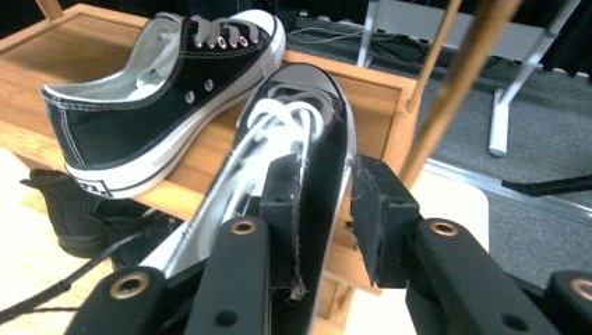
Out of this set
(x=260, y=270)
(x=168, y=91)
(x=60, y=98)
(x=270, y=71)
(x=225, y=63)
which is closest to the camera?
(x=260, y=270)

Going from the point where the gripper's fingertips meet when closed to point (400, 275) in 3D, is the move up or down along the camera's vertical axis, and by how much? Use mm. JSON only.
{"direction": "down", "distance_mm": 23}

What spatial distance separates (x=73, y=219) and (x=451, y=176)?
1.29 metres

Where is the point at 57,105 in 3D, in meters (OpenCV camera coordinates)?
(-0.129, -0.034, 0.164)

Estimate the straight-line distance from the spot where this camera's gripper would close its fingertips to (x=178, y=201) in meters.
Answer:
0.14

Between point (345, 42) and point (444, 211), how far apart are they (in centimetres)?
161.7

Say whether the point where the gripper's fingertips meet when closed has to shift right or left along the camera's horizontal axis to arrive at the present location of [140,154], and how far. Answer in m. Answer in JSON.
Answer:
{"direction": "left", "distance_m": 0.111}

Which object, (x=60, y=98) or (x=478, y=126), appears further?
(x=478, y=126)

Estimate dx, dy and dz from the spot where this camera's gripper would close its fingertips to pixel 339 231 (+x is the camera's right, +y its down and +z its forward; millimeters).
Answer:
(21, 37, 93)

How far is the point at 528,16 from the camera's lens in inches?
53.56

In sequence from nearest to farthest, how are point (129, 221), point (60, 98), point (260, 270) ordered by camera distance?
point (260, 270) → point (60, 98) → point (129, 221)

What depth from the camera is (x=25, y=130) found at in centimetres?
25.8

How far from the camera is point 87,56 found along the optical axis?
34.3cm

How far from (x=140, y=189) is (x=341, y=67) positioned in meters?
0.23

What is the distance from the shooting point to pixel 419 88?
0.894ft

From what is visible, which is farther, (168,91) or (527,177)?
(527,177)

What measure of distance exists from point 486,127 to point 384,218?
5.455ft

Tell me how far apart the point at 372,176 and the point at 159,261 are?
188 millimetres

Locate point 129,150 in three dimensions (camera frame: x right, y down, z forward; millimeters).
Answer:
(-107, -11, 194)

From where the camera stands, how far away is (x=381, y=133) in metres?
0.27

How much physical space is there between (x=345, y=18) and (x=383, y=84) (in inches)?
70.75

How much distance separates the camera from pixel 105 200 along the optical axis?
0.28 meters

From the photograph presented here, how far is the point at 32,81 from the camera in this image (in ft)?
1.01

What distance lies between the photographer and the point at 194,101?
0.758ft

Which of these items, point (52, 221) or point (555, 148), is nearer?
point (52, 221)

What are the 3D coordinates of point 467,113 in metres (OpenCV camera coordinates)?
(0.864, -0.268, 1.521)

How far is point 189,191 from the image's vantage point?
21.9 cm
